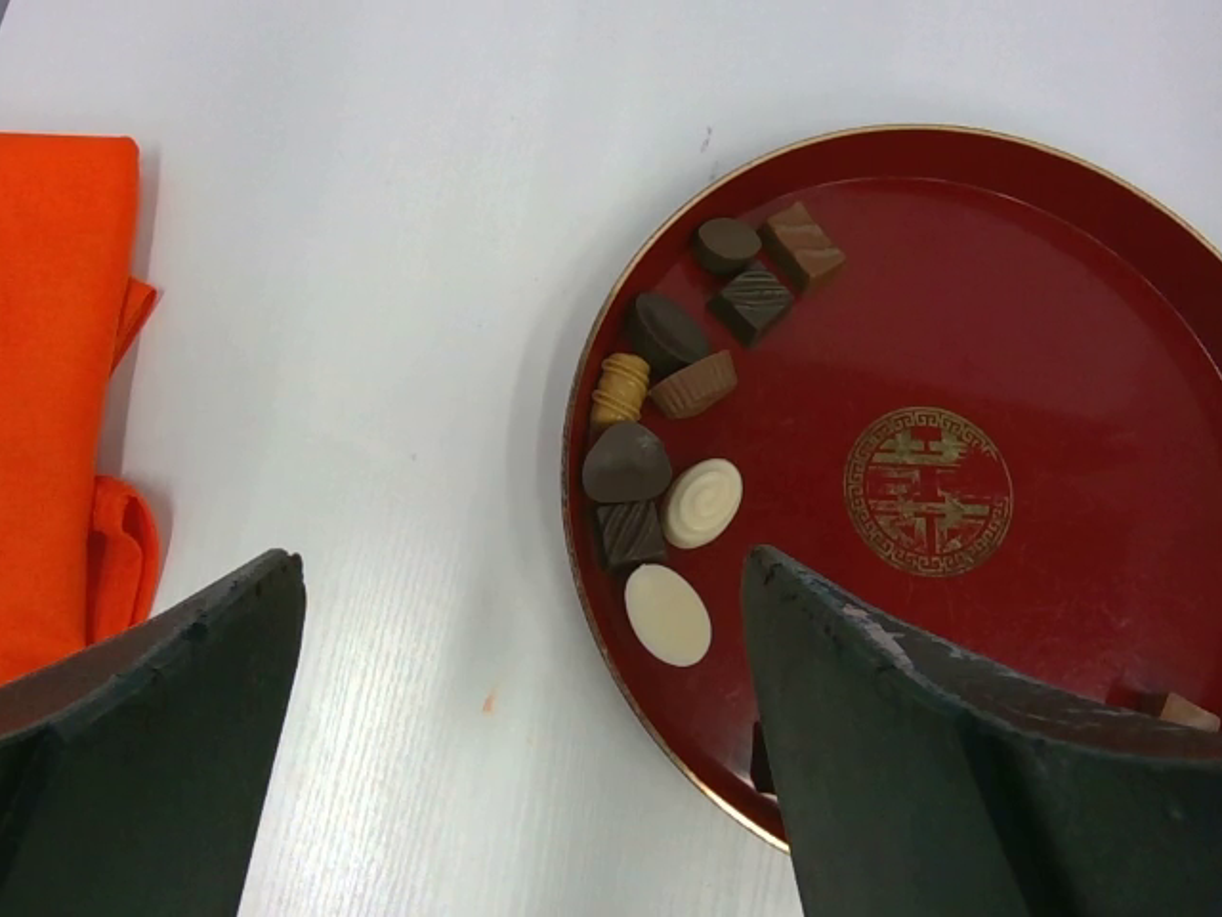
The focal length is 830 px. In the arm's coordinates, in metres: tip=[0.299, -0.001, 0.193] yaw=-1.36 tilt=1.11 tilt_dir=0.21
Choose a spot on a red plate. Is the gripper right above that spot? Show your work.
Red plate: pixel (1045, 287)
Going straight down, the gripper lands at: (525, 614)
Gap right in the picture ≈ 0.227 m
Gap up in the picture ≈ 0.137 m
Picture right, in the arm's axes = (cos(yaw), sin(yaw)) = (cos(-1.36), sin(-1.36)) = (0.209, -0.978)
Picture up, in the arm's axes = (-sin(yaw), cos(yaw)) = (0.978, 0.209)
Move = gap right * picture right + gap up * picture up = 0.227 * (0.209, -0.978) + 0.137 * (0.978, 0.209) = (0.181, -0.193) m
New position = tip + move = (0.299, -0.001) + (0.181, -0.193) = (0.480, -0.194) m
Distance to move = sqrt(0.181^2 + (-0.193)^2) = 0.265 m
Lined up (within 0.02 m)? 0.265 >= 0.02, so no
